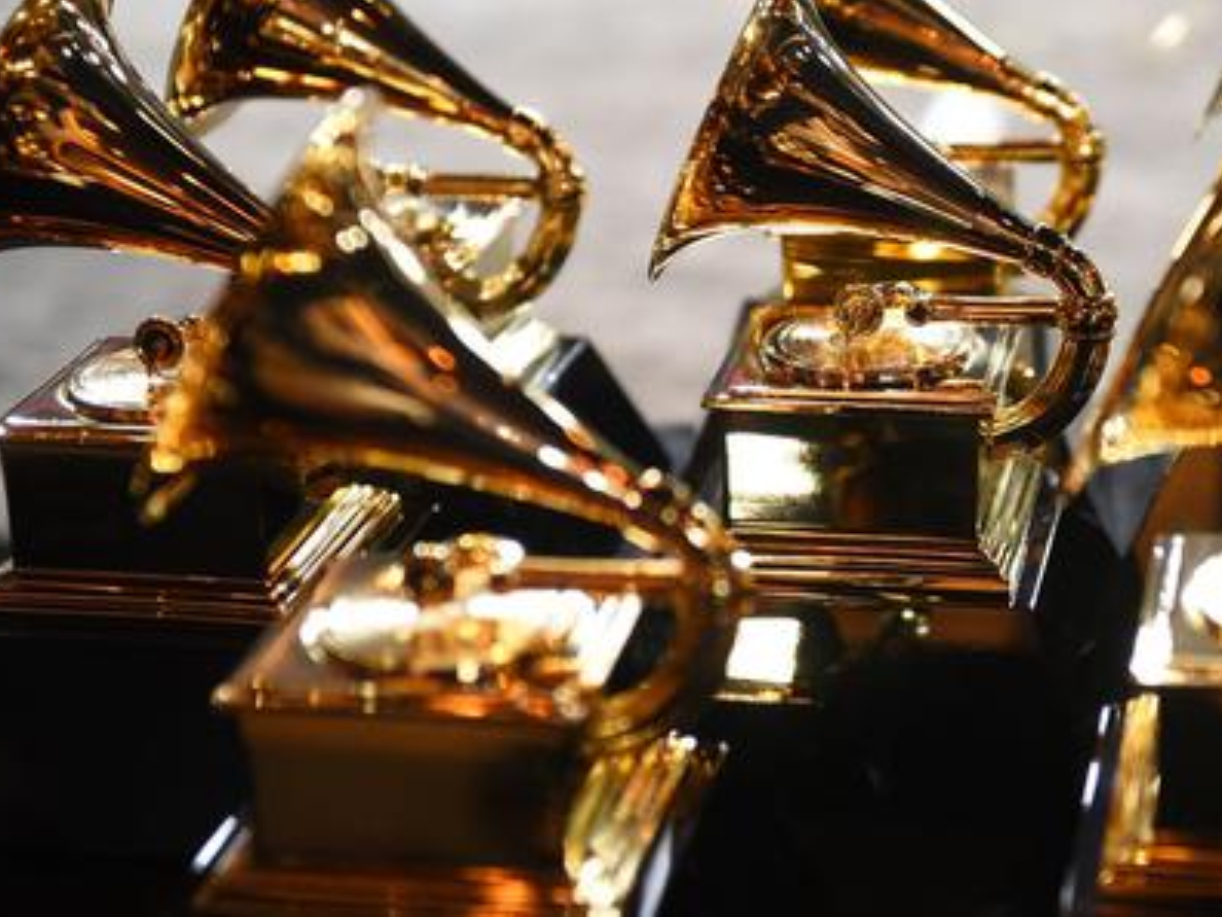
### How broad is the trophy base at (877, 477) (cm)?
11.3 cm.

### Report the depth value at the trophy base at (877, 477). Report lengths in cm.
115.4 cm.

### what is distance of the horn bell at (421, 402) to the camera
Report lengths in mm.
989 mm.

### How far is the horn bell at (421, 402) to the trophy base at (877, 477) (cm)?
20.6 cm.

